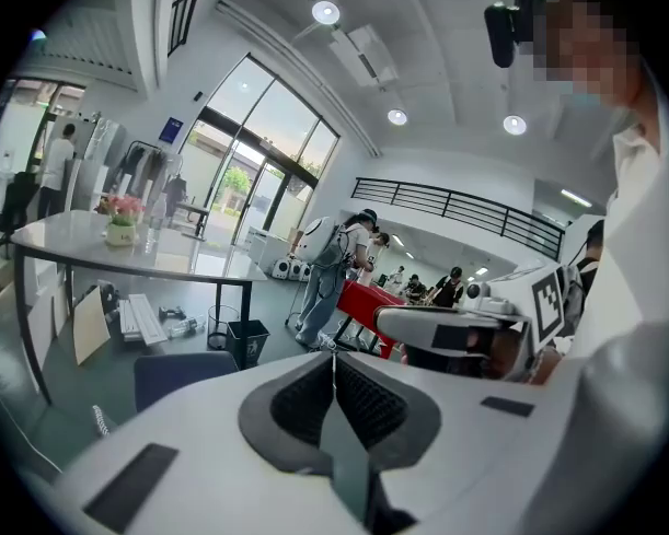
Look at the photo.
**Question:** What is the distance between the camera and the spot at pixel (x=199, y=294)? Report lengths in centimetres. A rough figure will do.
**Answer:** 154 centimetres

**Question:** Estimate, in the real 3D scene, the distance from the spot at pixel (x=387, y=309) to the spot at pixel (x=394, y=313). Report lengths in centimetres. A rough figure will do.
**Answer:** 1 centimetre

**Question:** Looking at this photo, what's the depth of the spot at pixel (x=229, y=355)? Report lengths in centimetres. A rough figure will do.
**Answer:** 59 centimetres

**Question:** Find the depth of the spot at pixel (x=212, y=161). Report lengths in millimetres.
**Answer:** 2699 millimetres

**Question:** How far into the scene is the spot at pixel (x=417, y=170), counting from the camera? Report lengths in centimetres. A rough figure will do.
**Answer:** 423 centimetres

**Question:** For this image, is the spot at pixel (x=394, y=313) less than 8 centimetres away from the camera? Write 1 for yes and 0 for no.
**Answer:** 0

